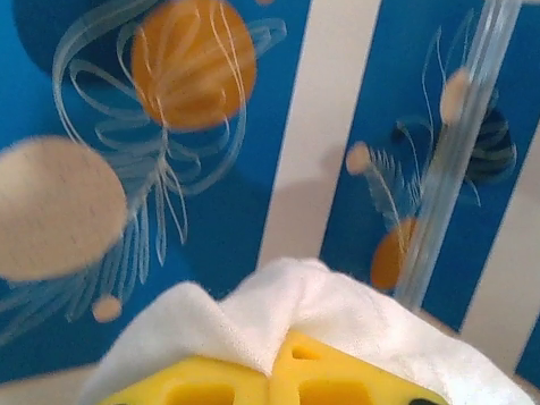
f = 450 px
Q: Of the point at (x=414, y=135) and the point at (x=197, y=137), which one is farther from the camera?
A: the point at (x=414, y=135)
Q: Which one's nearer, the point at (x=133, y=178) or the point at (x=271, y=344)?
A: the point at (x=271, y=344)
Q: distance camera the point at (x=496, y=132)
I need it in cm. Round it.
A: 80 cm
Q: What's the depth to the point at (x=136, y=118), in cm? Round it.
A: 51 cm
